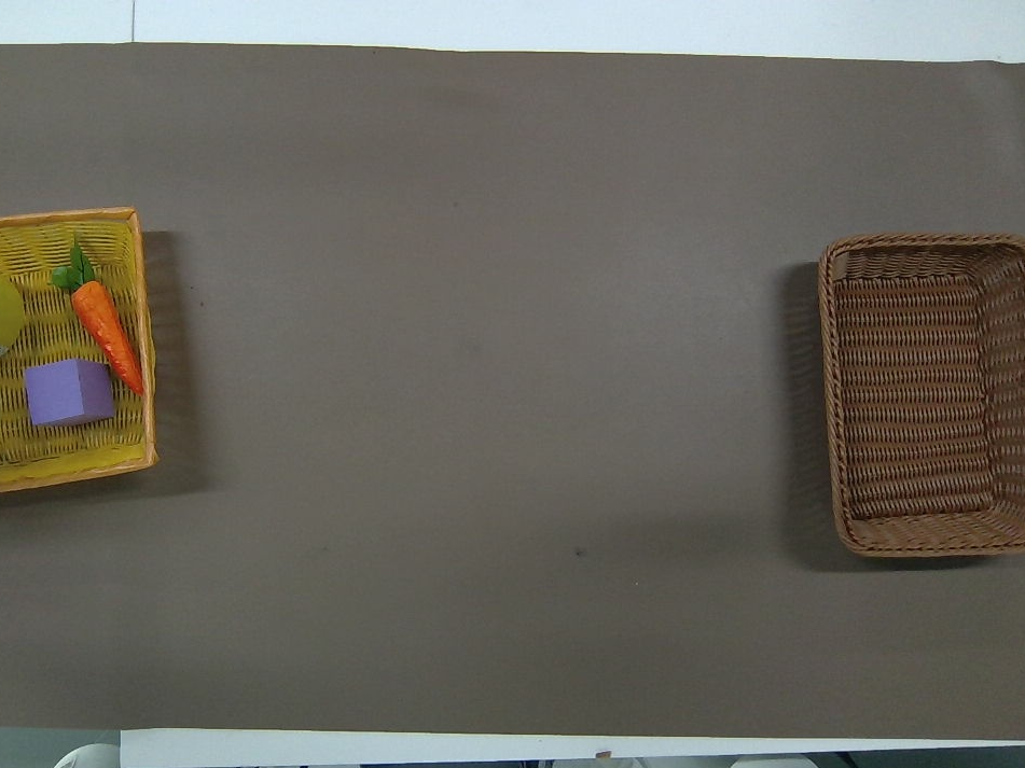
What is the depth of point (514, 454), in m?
0.848
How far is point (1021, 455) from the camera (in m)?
0.810
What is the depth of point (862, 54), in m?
0.888
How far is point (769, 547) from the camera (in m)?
0.840
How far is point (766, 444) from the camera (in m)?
0.845
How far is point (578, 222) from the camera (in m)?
0.870
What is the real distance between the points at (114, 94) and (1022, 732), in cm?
126.9
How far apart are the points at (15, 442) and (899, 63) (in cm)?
112.9
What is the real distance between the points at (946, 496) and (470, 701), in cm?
57.9
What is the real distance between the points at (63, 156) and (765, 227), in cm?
83.9
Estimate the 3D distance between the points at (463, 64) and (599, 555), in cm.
60.0
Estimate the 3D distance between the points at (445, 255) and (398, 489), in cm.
27.7
